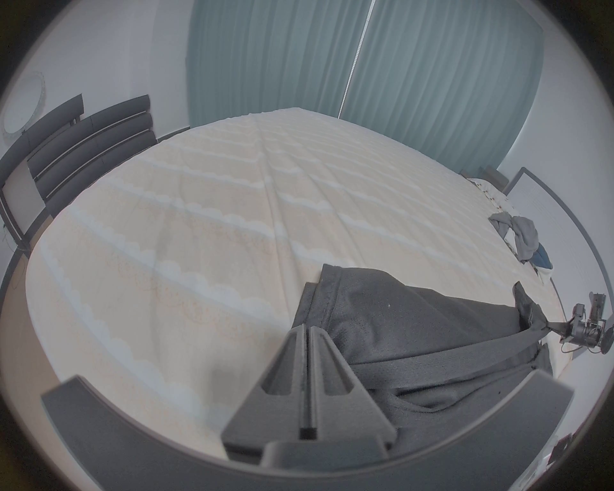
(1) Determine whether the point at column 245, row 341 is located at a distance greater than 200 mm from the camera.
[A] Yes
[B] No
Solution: B
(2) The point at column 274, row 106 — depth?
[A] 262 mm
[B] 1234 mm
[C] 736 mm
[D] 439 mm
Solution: B
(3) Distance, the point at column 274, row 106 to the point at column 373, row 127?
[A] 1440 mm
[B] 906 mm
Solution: B
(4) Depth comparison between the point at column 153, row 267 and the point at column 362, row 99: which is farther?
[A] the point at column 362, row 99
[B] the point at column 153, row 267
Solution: A
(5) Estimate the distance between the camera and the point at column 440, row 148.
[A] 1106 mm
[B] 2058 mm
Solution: A
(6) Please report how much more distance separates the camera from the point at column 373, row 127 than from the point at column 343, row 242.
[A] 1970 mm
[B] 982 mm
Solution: B
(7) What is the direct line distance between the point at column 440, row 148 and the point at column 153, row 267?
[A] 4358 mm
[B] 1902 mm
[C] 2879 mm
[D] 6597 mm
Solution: B
